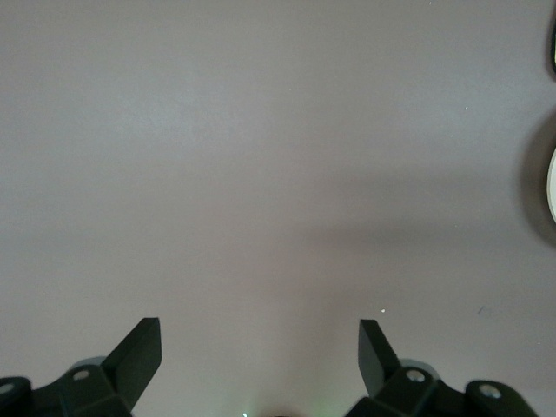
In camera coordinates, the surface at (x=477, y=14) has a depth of 21.4 inches.
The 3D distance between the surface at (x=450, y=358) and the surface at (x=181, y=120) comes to 27.1 inches.
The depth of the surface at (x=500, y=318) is 25.5 inches.
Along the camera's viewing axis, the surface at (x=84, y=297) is 25.7 inches out.
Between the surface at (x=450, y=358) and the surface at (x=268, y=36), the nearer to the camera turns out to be the surface at (x=268, y=36).
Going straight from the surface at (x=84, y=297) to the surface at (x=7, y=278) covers 6.0 inches.
